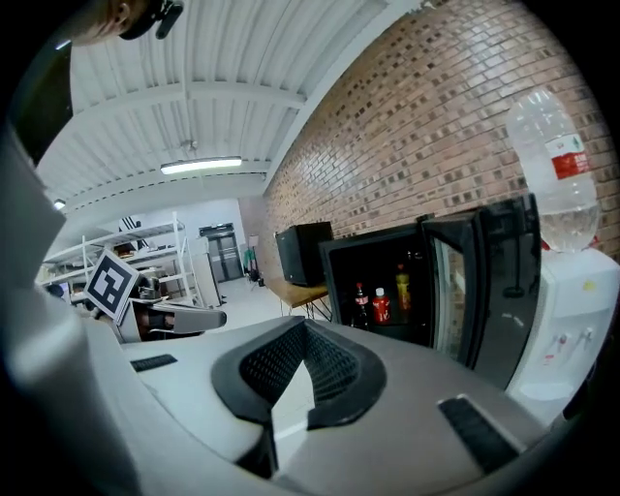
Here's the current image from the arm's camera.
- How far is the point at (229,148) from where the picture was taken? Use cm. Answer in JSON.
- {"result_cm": 213.7}
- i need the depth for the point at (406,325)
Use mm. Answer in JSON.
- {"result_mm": 468}
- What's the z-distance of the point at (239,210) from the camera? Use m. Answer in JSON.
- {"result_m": 5.363}
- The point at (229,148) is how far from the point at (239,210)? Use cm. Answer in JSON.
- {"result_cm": 348.4}
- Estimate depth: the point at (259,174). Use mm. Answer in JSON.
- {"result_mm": 3128}
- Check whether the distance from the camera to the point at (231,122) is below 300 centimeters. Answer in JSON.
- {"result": true}
